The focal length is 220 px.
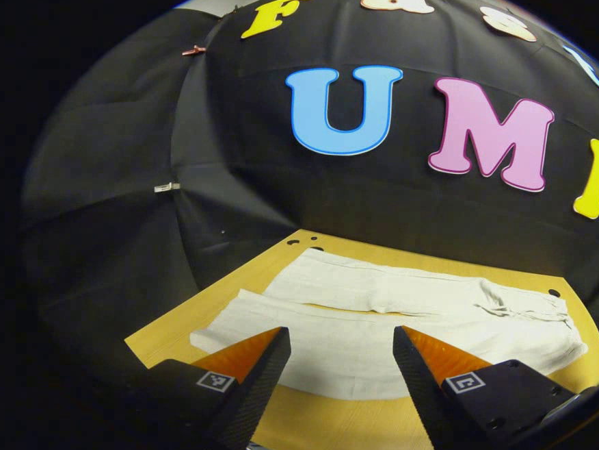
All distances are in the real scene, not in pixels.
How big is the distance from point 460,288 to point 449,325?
15.6 centimetres

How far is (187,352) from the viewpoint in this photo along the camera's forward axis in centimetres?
30.6

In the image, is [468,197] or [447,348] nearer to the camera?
[447,348]

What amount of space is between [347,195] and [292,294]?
1.219 ft

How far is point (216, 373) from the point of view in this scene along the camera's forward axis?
3.11 inches

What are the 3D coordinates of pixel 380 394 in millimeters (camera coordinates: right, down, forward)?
(103, 288, 216)

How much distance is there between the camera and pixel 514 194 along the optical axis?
1.201 ft

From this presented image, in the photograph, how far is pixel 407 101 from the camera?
412 millimetres

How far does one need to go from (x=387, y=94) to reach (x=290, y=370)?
0.70 m

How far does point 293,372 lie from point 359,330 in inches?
6.22

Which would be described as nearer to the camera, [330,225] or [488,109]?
[488,109]

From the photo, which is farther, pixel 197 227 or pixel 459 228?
pixel 197 227

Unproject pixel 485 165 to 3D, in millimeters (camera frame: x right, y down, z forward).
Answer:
(452, -182, 382)

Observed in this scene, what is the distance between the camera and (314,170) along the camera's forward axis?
2.159 feet

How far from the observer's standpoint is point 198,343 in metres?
0.33

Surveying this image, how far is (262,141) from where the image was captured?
68.4 centimetres

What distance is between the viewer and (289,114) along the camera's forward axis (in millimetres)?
587
